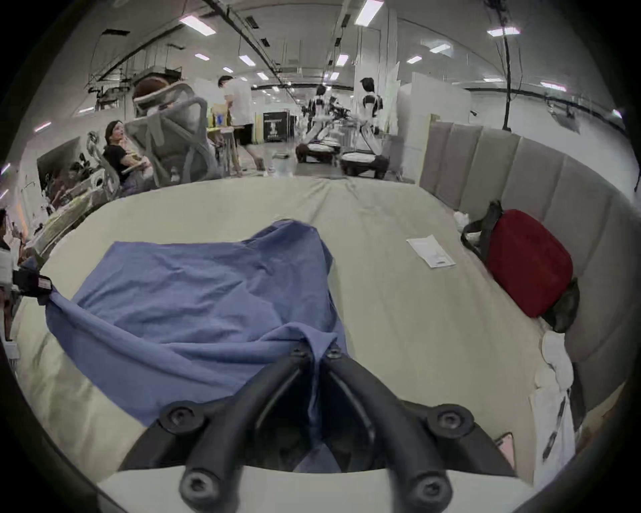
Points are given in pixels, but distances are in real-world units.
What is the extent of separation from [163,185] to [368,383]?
1377 millimetres

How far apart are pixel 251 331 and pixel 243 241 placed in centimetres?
18.8

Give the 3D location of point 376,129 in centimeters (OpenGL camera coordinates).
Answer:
(81.1, 185.2, -228.0)

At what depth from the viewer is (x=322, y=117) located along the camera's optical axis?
273.4 cm

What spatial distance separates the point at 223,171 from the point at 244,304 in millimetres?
1270

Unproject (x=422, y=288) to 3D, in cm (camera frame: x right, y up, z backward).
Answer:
(17.6, -5.4, -29.5)

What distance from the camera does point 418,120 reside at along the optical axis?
6.594 ft

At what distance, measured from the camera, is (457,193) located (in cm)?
55.7

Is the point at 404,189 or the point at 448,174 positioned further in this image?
the point at 404,189

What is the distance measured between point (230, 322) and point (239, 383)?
0.089 meters

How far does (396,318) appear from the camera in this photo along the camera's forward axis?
0.248 m

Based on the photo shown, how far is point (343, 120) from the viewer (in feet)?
8.548

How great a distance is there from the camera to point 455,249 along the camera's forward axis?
39.0cm

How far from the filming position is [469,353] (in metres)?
0.192

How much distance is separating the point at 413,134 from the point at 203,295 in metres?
3.052

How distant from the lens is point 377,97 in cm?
188.9

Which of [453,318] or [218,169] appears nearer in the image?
[453,318]

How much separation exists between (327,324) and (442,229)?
45.0 centimetres

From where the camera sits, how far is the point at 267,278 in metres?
0.283

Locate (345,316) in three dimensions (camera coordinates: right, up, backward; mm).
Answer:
(34, -81, -250)

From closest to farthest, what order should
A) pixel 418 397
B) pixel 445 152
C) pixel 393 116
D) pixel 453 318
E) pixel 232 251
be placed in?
pixel 418 397 < pixel 453 318 < pixel 232 251 < pixel 445 152 < pixel 393 116

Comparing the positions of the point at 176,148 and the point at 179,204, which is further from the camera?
the point at 176,148

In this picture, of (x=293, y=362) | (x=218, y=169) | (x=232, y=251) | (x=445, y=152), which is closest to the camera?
(x=293, y=362)
